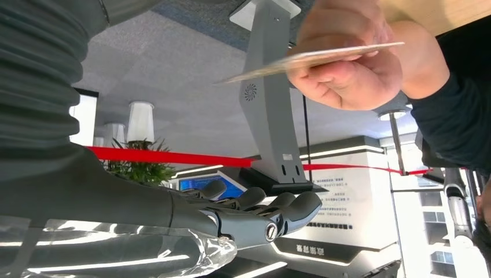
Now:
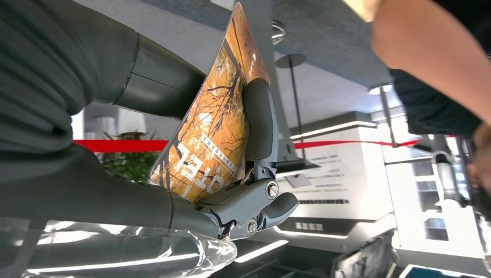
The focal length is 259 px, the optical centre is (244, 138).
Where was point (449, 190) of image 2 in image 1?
[461, 226]
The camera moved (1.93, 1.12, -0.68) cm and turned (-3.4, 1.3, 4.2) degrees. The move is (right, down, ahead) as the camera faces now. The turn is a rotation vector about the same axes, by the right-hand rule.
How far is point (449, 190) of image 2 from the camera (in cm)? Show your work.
In image 1: (461, 226)
Lens distortion: small
With the camera's turn undone = (461, 226) rotated by (3.4, -1.3, -4.2) degrees = (453, 193)
Disparity in x = 453 - 449 = 4 px, too small to triangulate
Estimated depth ≈ 156.4 cm
